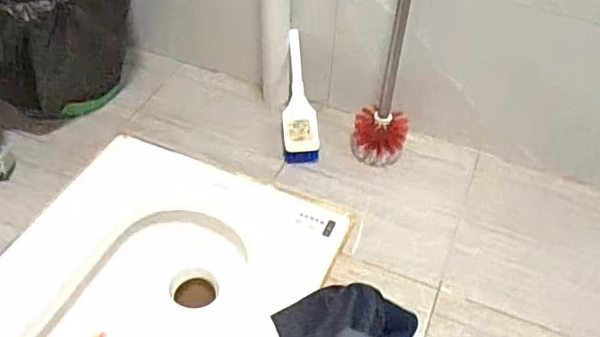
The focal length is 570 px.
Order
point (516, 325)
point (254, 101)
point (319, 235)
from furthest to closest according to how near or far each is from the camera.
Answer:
point (254, 101) > point (319, 235) > point (516, 325)

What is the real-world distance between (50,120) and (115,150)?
139 mm

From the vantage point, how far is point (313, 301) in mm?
531

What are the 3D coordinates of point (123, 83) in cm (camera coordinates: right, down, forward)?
(-32.5, -15.7, 104.6)

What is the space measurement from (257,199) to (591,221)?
1.675 ft

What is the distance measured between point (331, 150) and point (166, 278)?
0.343m

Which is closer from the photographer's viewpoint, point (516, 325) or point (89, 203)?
point (516, 325)

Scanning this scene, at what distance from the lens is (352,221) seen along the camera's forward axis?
2.842 ft

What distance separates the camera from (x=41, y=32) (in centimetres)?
81.9

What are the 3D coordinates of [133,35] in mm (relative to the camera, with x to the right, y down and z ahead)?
(-317, -253, 1084)

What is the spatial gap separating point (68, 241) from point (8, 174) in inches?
6.24

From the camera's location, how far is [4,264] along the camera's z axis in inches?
30.94

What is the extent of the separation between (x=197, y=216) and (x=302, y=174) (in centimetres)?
18.1

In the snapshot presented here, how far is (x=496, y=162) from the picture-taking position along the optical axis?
3.089ft

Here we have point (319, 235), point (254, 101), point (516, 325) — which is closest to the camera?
point (516, 325)

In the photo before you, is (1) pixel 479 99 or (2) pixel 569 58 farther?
(1) pixel 479 99

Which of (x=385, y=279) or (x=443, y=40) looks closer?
(x=385, y=279)

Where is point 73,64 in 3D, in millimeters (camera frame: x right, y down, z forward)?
(-356, -163, 894)

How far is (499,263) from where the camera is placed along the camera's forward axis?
826 millimetres

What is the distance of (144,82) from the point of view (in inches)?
41.38

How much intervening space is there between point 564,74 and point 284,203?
0.454 m

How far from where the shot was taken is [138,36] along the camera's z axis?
1.086 meters

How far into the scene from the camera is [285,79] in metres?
0.972
